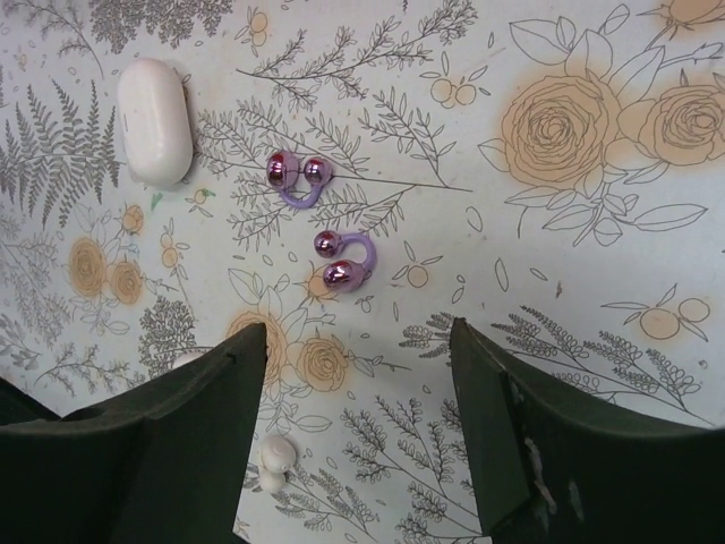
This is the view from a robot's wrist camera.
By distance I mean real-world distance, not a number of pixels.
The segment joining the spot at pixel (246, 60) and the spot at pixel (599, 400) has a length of 8.7 inches.
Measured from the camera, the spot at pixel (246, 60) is 8.9 inches away.
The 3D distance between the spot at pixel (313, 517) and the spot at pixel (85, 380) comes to 7.4 inches.
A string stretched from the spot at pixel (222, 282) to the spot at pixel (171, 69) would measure 4.6 inches.
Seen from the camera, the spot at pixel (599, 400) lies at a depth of 3.3 inches.
